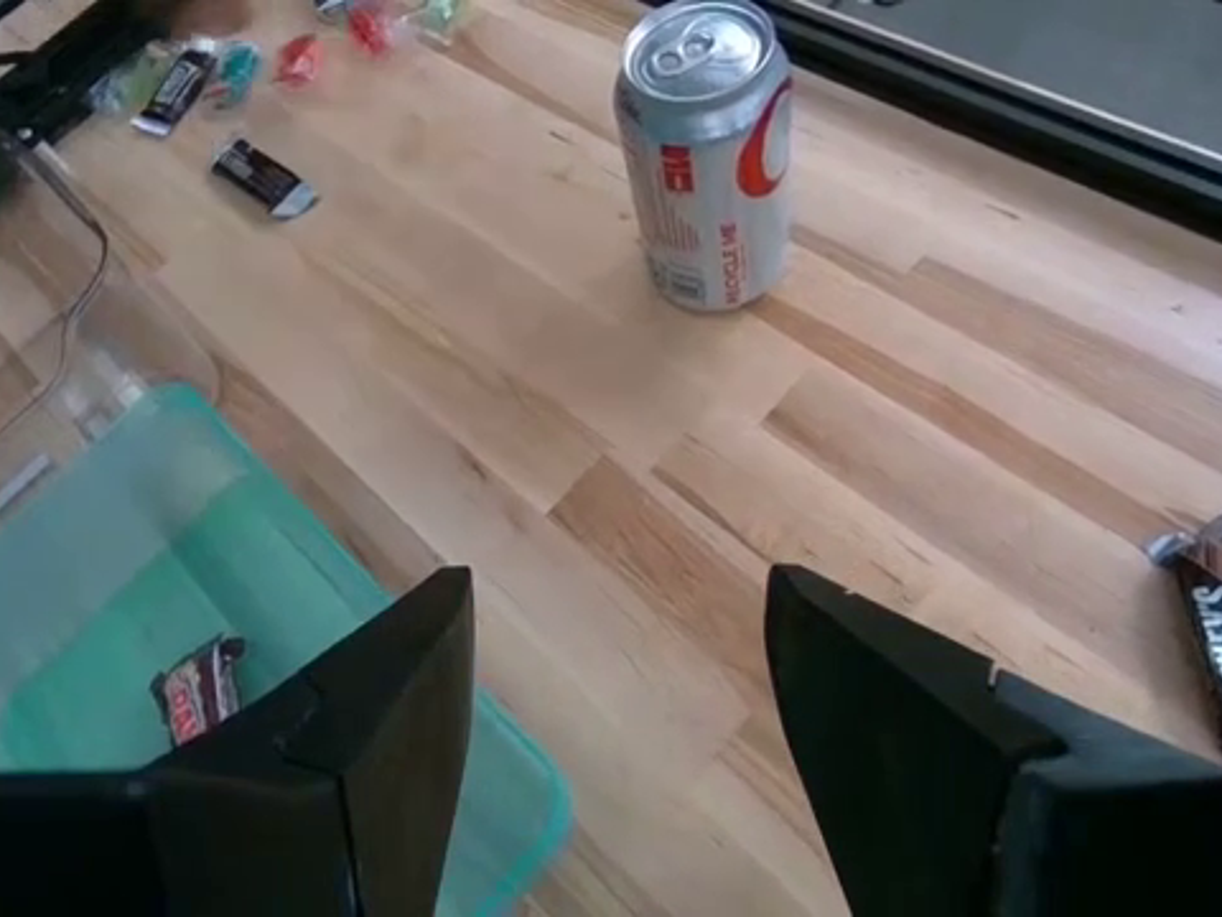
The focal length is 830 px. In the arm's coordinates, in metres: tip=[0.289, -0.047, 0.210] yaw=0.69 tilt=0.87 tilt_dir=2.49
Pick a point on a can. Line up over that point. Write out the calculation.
Can: pixel (703, 80)
Going straight down, the gripper lands at: (745, 786)
Error right in the image ~ 0.017 m, ignoring height (the point only appears left of the landing spot because of the viewpoint)
Error up in the image ~ 0.215 m
Image right, in the arm's axes = (cos(yaw), sin(yaw)) = (cos(0.69), sin(0.69)) = (0.771, 0.637)
Image up, in the arm's axes = (-sin(yaw), cos(yaw)) = (-0.637, 0.771)
Move = error right * image right + error up * image up = 0.017 * (0.771, 0.637) + 0.215 * (-0.637, 0.771) = (-0.124, 0.177) m
Goal = tip + move = (0.289, -0.047) + (-0.124, 0.177) = (0.165, 0.130) m
Length of the move = sqrt((-0.124)**2 + 0.177**2) = 0.216 m
Lined up before the move (within 0.02 m)? 0.216 >= 0.02, so no
